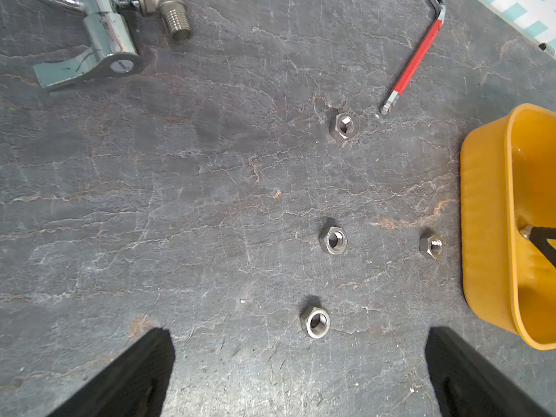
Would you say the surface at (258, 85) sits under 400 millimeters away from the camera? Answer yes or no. yes
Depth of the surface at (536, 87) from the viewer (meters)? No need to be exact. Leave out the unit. 0.40
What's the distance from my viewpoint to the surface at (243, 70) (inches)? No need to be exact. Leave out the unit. 9
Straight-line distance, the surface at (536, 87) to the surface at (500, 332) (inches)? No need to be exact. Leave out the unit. 14
